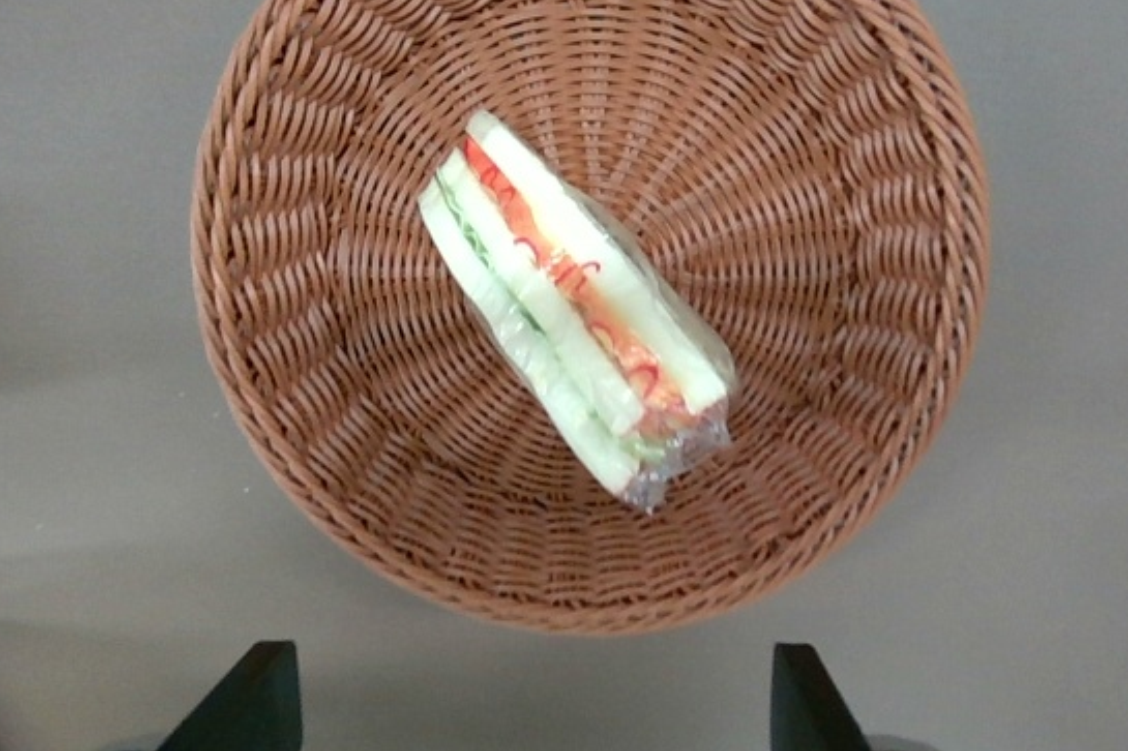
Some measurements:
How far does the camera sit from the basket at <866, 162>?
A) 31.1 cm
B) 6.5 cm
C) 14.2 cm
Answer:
A)
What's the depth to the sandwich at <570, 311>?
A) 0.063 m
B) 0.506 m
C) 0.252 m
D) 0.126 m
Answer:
C)
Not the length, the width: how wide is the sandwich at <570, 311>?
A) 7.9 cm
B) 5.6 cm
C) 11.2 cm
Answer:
B)
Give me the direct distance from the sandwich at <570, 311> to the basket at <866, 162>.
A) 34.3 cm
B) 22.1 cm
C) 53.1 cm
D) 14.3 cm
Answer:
D)
